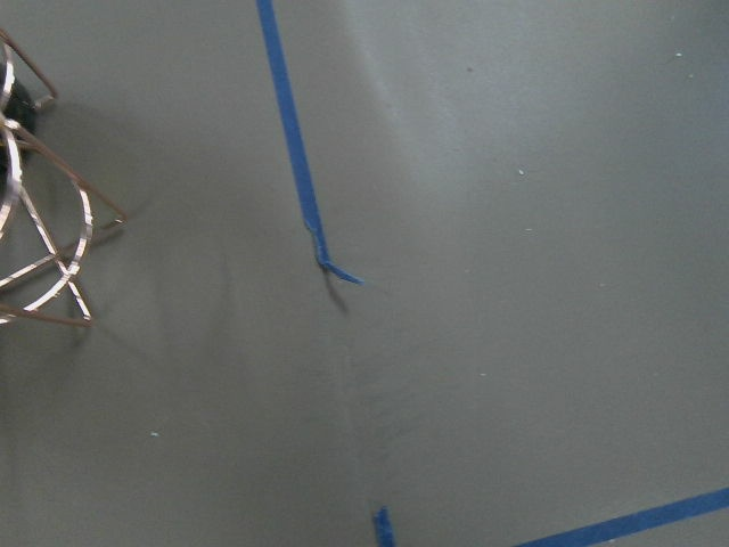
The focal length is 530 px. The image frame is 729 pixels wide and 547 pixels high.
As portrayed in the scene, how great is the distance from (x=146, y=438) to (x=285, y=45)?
0.25 m

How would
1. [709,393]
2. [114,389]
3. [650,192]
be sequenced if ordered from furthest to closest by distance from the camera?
[650,192]
[709,393]
[114,389]

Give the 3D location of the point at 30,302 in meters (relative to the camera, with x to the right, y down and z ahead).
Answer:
(-0.187, 0.014, 0.295)

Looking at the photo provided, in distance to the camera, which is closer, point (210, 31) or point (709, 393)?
point (709, 393)

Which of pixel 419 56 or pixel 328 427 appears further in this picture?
pixel 419 56

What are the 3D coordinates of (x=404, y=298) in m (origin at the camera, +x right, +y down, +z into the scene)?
(0.023, 0.012, 0.310)

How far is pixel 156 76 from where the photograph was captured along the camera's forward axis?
32.8 centimetres

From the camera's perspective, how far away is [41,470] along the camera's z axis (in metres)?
0.28

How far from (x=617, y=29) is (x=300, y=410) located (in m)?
0.33

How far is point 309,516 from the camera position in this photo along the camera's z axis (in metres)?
0.28

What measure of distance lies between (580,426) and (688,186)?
0.558 ft

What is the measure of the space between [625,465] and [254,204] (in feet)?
0.86

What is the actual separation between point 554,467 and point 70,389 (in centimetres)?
27.0

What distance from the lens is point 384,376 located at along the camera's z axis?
0.986ft

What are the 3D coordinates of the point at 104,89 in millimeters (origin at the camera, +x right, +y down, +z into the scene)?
(-160, -115, 324)

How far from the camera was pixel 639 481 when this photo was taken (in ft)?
0.98

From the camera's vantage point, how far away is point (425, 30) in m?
0.35

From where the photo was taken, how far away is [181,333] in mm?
298

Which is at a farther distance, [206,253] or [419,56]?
[419,56]

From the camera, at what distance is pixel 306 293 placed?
30.7 cm

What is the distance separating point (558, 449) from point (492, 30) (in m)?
0.27

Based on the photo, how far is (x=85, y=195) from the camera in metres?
0.31

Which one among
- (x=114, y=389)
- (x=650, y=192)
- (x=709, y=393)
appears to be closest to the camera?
(x=114, y=389)
